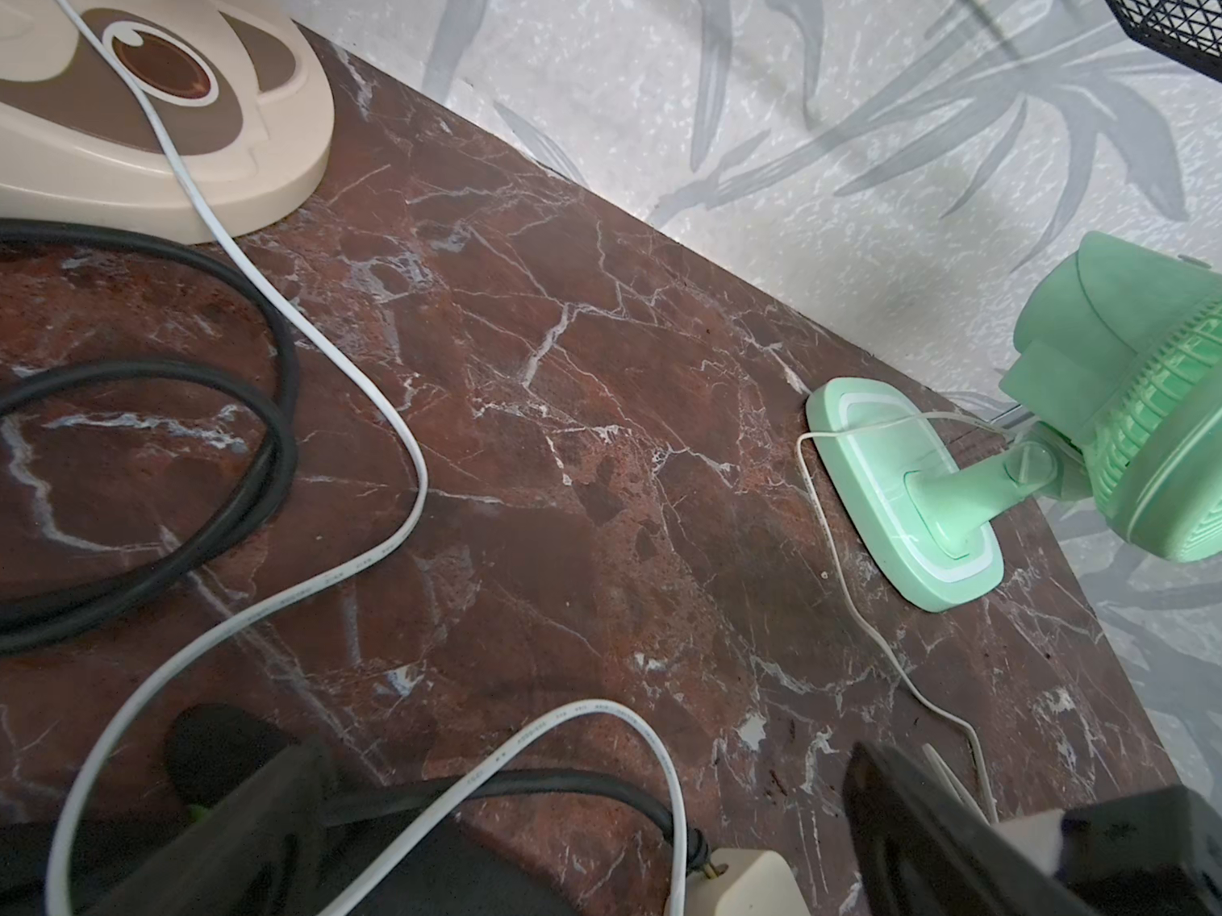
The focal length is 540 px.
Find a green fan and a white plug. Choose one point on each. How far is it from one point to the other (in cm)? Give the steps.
Green fan: pixel (1189, 380), depth ≈ 26.2 cm
White plug: pixel (748, 914), depth ≈ 19.2 cm
Difference in the image plane ≈ 30.0 cm
Depth difference = 26.2 - 19.2 = 7.0 cm
Distance = sqrt(difference in the image plane^2 + depth difference^2) = sqrt(30.0^2 + 7.0^2) = 30.8 cm
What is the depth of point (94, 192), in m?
0.198
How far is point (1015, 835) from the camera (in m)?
0.126
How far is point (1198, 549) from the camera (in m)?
0.308
